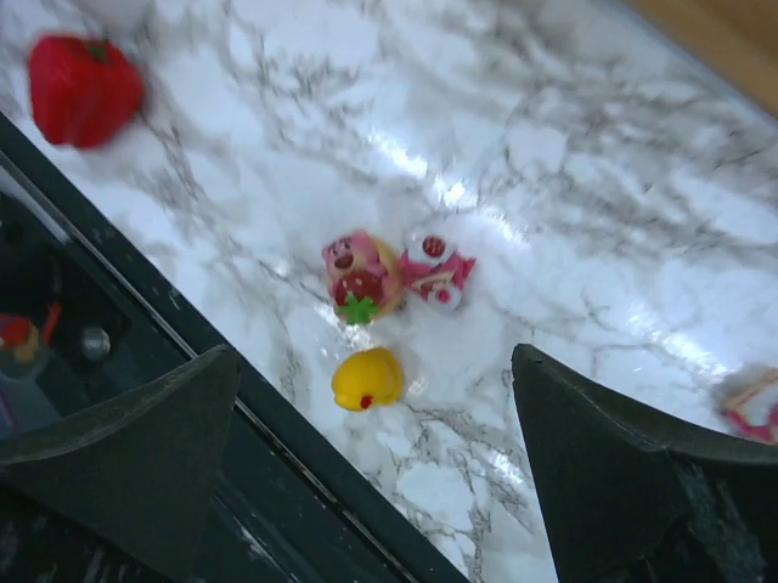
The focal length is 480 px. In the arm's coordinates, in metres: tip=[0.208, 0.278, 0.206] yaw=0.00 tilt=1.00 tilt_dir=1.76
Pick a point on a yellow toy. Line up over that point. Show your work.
Yellow toy: at (368, 379)
Going straight down, the gripper lands at: (461, 349)
Gap right in the image ~ -0.050 m
Gap up in the image ~ -0.017 m
Image right, in the arm's axes = (cos(yaw), sin(yaw)) = (cos(0.00), sin(0.00)) = (1.000, 0.000)
Image up, in the arm's axes = (-sin(yaw), cos(yaw)) = (0.000, 1.000)
Move = gap right * image right + gap up * image up = -0.050 * (1.000, 0.000) + (-0.017) * (0.000, 1.000) = (-0.050, -0.017) m
Goal = tip + move = (0.208, 0.278) + (-0.050, -0.017) = (0.158, 0.261) m
Length of the move = sqrt((-0.050)**2 + (-0.017)**2) = 0.053 m
Already lined up (within 0.02 m)? 0.053 >= 0.02, so no
